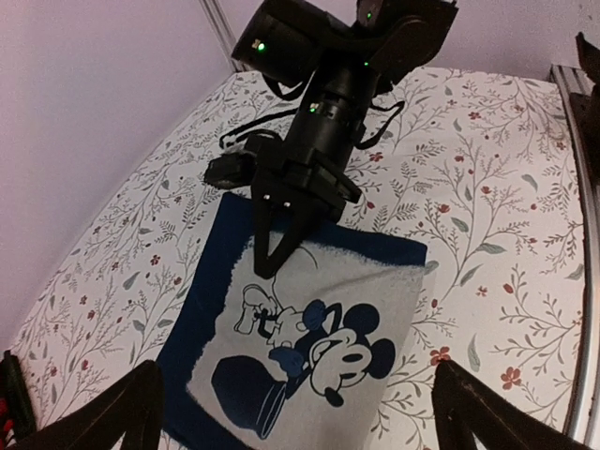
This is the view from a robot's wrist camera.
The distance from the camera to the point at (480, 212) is 29cm.
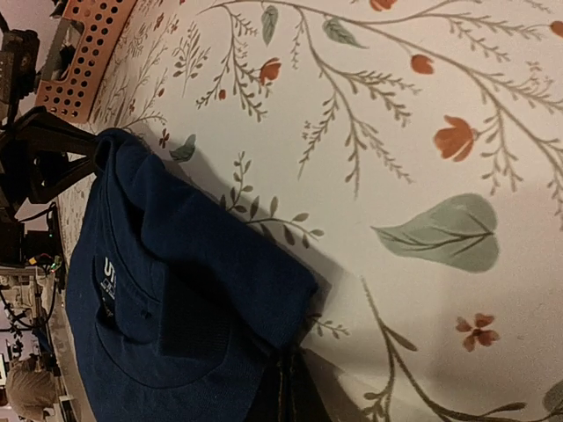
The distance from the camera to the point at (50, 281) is 61cm.
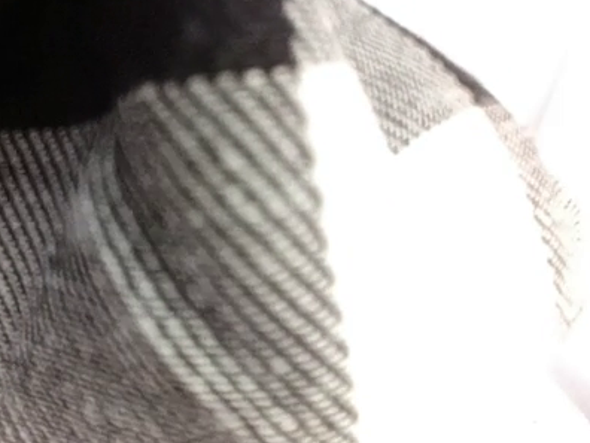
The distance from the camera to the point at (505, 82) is 72cm.
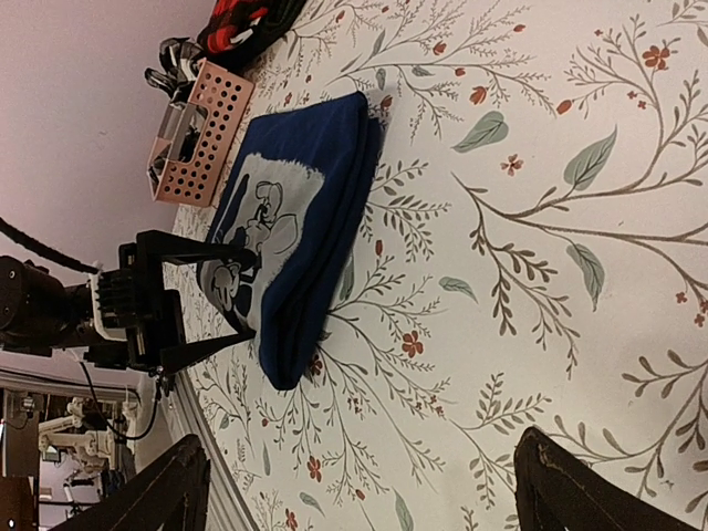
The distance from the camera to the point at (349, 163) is 23cm.
